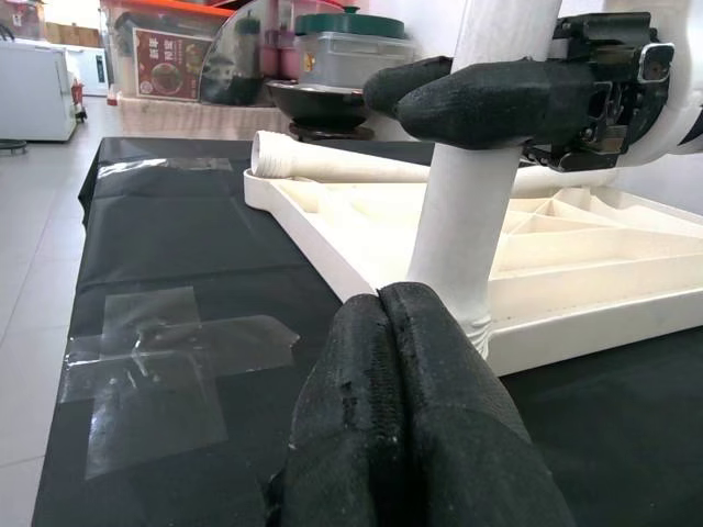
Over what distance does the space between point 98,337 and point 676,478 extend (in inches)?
12.74

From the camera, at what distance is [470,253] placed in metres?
0.200

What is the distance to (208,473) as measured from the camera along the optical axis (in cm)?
19.2

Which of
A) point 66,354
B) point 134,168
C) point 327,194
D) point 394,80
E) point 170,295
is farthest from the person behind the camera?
point 134,168

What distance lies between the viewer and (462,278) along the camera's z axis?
0.673 feet

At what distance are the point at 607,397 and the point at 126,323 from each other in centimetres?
30.1

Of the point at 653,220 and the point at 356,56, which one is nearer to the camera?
the point at 653,220

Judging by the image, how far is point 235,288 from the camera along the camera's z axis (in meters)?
0.334

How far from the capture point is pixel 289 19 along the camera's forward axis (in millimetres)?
1385

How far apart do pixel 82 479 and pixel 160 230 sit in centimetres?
27.0

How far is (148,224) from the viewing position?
423mm

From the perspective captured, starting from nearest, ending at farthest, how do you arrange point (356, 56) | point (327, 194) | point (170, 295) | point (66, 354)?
1. point (66, 354)
2. point (170, 295)
3. point (327, 194)
4. point (356, 56)

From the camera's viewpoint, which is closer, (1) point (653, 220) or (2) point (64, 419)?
(2) point (64, 419)

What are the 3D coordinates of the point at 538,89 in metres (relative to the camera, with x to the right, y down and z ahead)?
(0.063, -0.061, 0.152)

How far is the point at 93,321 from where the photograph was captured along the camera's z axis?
0.285 meters

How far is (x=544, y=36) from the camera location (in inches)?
6.39

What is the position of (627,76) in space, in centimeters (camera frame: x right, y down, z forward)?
(10.1, -7.2, 16.5)

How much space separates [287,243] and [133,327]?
0.169m

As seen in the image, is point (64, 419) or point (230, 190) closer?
point (64, 419)

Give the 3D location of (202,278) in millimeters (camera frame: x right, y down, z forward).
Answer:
(-118, 8, 343)

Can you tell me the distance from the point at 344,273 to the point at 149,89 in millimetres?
1179

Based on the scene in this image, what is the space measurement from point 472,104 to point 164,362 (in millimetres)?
212

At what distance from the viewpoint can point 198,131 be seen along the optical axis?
50.80 inches
